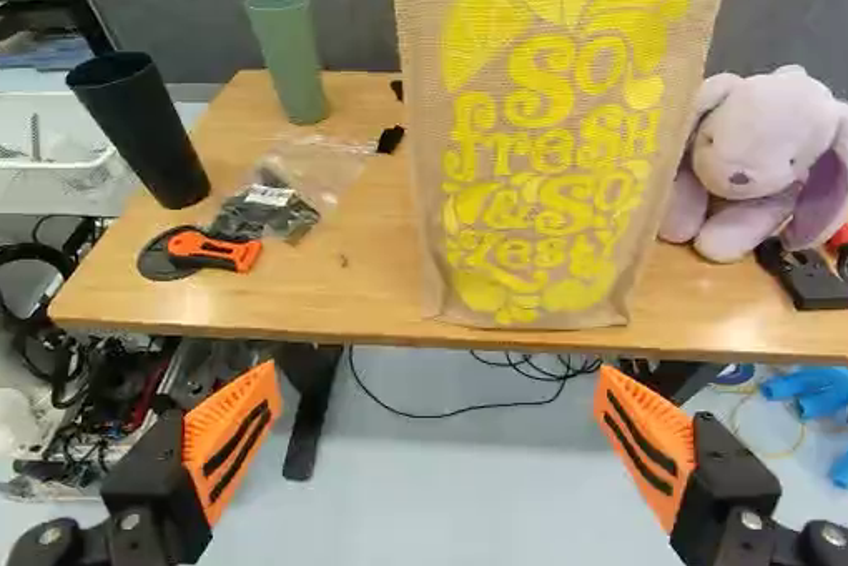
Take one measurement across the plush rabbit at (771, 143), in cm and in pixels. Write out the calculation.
Real span: about 17.8 cm
Endpoints: (755, 246), (784, 67)
Apparent span = sqrt((784 - 755)^2 + (246 - 67)^2) = 181 px
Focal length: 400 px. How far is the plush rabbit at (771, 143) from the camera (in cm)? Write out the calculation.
Depth = focal length * real span / apparent span = 400 * 17.8 / 181 = 39.3 cm
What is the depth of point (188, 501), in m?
0.089
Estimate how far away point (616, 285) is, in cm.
36.4
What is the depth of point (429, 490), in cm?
92.1
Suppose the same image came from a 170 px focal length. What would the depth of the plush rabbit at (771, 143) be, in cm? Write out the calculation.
Depth = focal length * real span / apparent span = 170 * 17.8 / 181 = 16.7 cm
